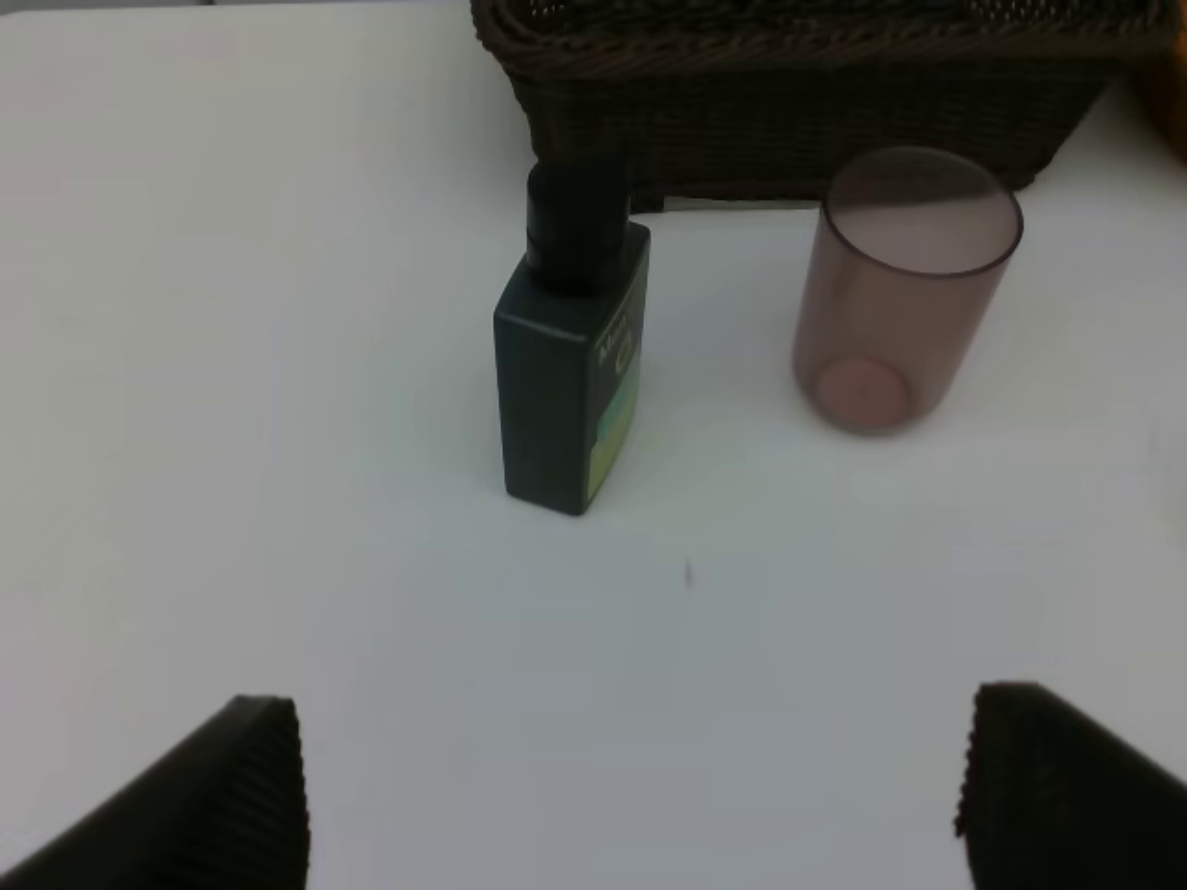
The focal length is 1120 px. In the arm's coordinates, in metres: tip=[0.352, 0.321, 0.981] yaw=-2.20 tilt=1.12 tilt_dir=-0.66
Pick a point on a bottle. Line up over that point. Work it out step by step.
Bottle: at (572, 362)
Spot straight below the gripper: below the image
Error right in the image ≈ -0.004 m
Error up in the image ≈ 0.189 m
Image right, in the arm's axes = (cos(yaw), sin(yaw)) = (cos(-2.20), sin(-2.20)) = (-0.589, -0.808)
Image up, in the arm's axes = (-sin(yaw), cos(yaw)) = (0.808, -0.589)
Move = error right * image right + error up * image up = -0.004 * (-0.589, -0.808) + 0.189 * (0.808, -0.589) = (0.155, -0.108) m
New position = tip + move = (0.352, 0.321) + (0.155, -0.108) = (0.507, 0.213) m
Length of the move = sqrt(0.155^2 + (-0.108)^2) = 0.189 m
Lined up before moving (within 0.02 m)? 0.189 >= 0.02, so no
